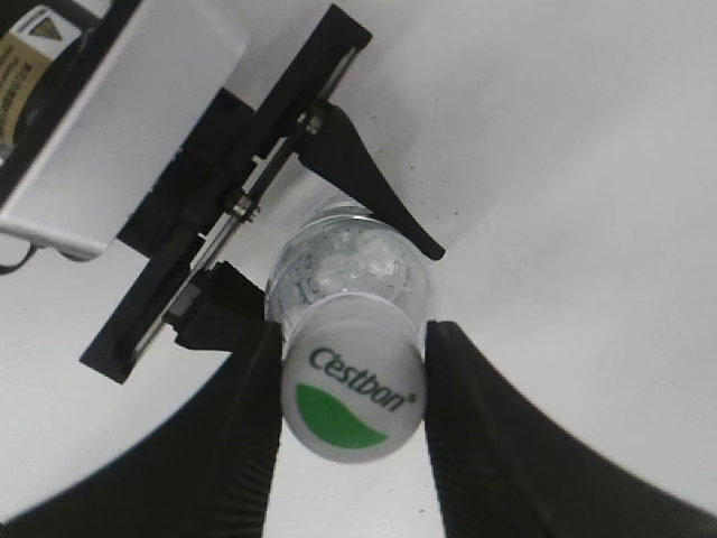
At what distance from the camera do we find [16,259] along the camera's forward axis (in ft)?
0.934

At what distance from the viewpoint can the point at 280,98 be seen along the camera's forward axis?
0.616 feet

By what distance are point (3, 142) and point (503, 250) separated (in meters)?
0.217

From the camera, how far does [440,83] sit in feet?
0.889

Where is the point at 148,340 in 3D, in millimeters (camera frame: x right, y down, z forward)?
(-80, 35, 208)

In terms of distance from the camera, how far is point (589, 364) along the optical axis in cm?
28.9

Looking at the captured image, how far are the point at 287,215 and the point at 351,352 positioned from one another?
0.581 ft

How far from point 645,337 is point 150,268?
0.798ft

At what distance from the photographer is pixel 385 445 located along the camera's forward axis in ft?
0.374

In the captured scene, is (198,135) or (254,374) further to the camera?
(198,135)

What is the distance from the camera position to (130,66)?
11.3 cm

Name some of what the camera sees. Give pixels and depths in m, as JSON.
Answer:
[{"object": "cap", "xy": [353, 387], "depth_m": 0.112}]

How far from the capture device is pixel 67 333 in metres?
0.289

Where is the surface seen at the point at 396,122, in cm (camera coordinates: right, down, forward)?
(1.7, -6.3, 27.4)

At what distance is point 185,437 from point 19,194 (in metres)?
0.069

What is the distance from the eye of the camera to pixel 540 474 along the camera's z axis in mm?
67

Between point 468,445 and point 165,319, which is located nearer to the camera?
point 468,445

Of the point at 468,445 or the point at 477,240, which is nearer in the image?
the point at 468,445
